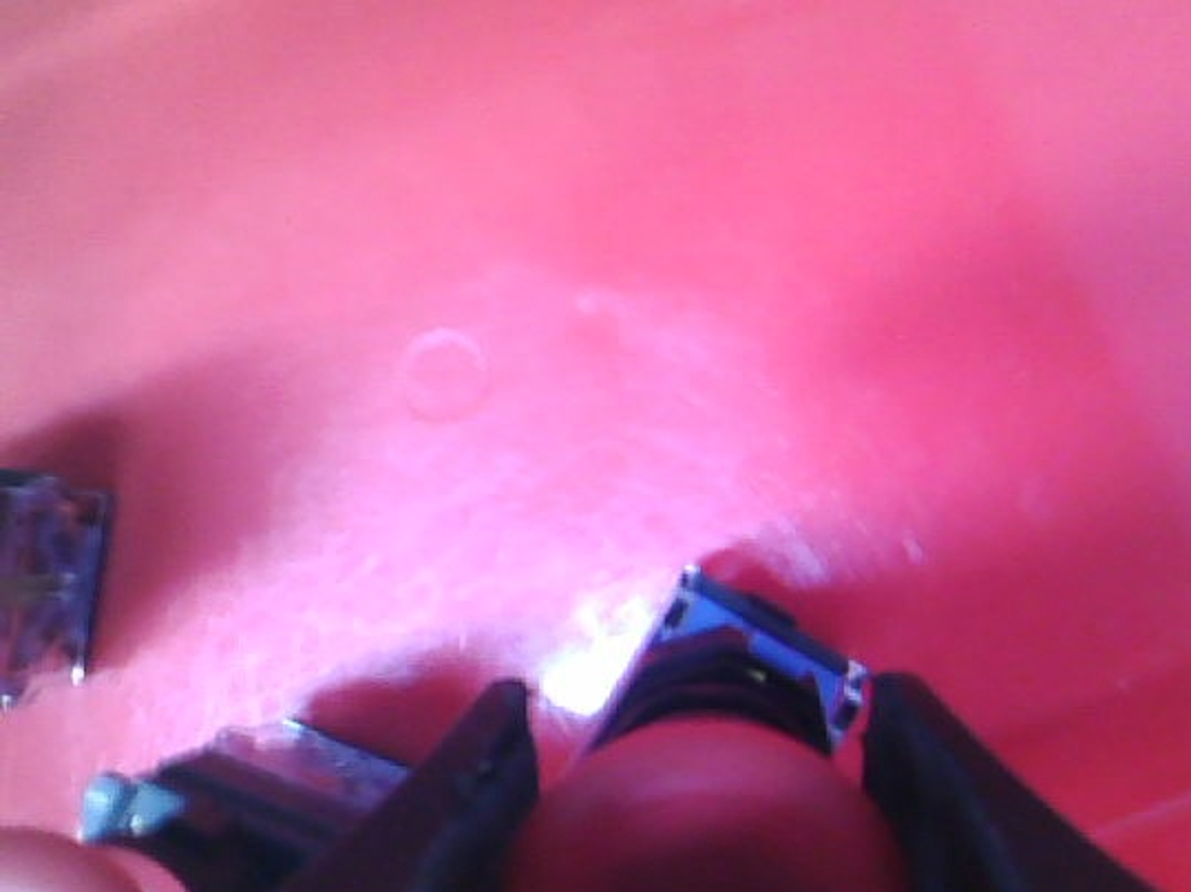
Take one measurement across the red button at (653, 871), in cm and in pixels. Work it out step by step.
Actual span ~ 3.3 cm
Endpoints: (511, 871), (902, 871)
Apparent span = 902 - 511 = 391 px
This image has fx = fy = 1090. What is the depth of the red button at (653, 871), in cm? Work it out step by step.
Distance = focal length * actual span / apparent span = 1090 * 3.3 / 391 = 9.2 cm
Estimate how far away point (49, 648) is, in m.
0.180
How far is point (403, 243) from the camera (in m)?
0.188
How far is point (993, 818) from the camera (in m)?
0.085
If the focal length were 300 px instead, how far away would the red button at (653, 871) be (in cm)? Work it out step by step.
Distance = focal length * actual span / apparent span = 300 * 3.3 / 391 = 2.5 cm
